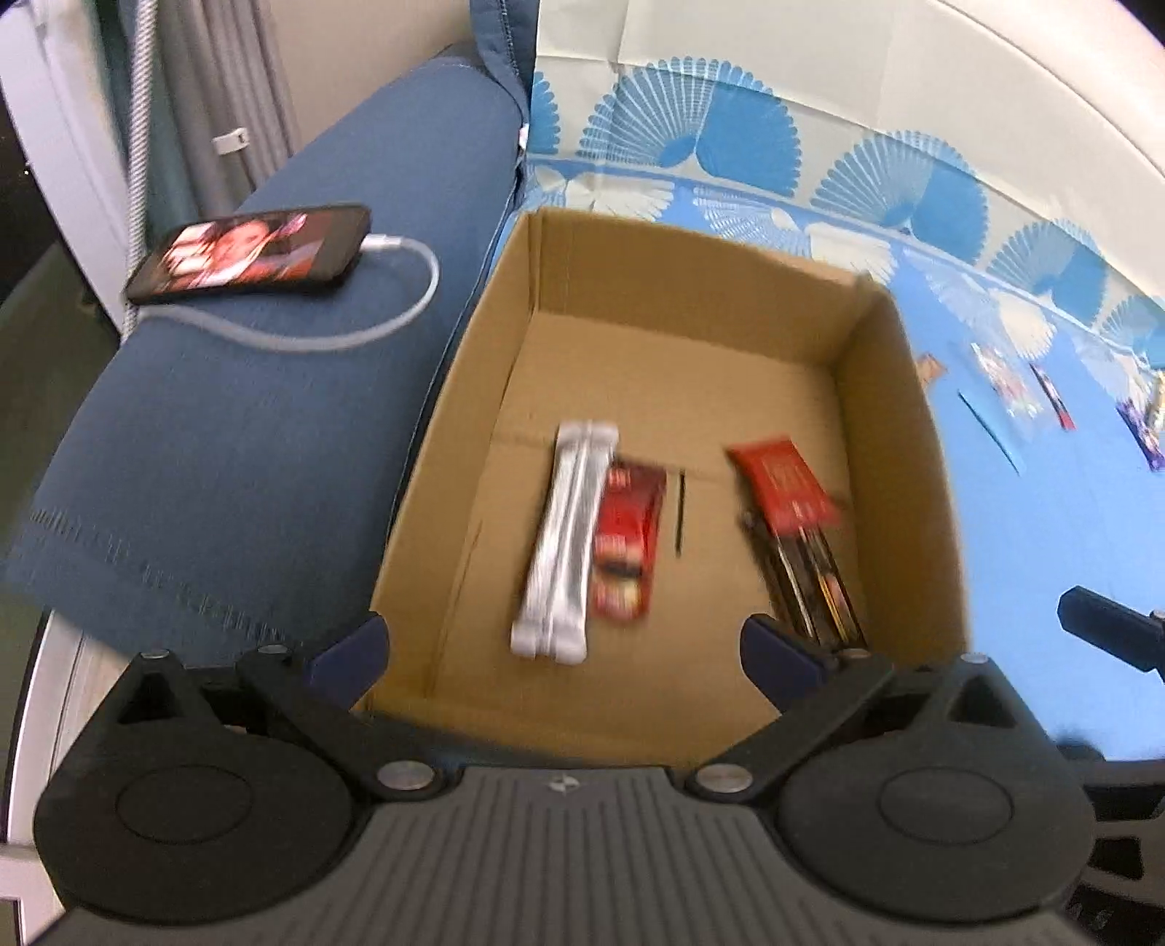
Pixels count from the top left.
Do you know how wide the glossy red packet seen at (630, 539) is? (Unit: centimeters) 4.0 centimeters, roughly.
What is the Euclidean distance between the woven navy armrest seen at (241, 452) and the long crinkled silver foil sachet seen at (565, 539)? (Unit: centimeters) 18.3 centimeters or so.
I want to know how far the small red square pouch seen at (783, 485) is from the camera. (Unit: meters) Its depth is about 0.347 meters.
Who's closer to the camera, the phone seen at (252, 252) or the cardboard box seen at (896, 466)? The phone is the nearer one.
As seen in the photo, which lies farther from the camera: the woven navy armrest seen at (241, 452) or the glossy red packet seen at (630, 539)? The glossy red packet, I'd say.
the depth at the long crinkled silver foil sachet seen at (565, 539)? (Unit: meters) The long crinkled silver foil sachet seen at (565, 539) sits about 0.312 meters away.
